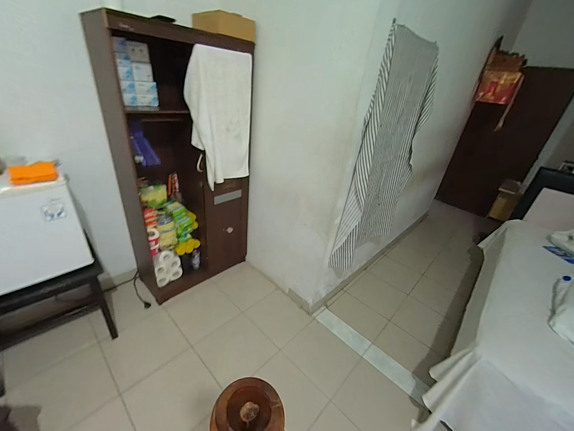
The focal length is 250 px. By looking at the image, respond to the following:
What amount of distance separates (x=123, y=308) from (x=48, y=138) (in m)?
1.122

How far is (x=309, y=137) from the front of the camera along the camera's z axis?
1443mm

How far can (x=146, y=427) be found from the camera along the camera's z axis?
3.797 ft

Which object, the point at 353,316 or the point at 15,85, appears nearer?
the point at 15,85

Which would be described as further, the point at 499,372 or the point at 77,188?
the point at 77,188

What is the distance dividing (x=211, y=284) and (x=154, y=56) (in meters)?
1.556

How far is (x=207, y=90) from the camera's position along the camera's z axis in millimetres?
1349

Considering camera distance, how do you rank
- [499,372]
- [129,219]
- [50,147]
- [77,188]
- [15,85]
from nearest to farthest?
[499,372] < [15,85] < [50,147] < [77,188] < [129,219]

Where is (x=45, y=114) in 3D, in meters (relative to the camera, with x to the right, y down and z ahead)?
(-1.292, -0.538, 1.331)

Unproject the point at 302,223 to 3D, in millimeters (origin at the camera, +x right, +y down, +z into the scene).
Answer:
(103, 49, 1600)

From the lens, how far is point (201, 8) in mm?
1584

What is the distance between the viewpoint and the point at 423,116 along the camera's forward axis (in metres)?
1.571

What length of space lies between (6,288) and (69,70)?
3.708 ft

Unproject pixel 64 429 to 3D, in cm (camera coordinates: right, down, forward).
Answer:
(-100.7, 96.8, 112.2)

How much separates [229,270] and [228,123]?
1179 mm

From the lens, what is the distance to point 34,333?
4.593ft

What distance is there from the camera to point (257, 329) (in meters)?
1.744

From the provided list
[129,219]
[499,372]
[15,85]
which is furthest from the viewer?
[129,219]

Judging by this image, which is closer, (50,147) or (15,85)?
(15,85)

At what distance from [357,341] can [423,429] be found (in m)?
0.521

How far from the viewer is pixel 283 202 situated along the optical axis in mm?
1715

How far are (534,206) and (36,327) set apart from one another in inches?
142.39

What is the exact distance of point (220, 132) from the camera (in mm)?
1536
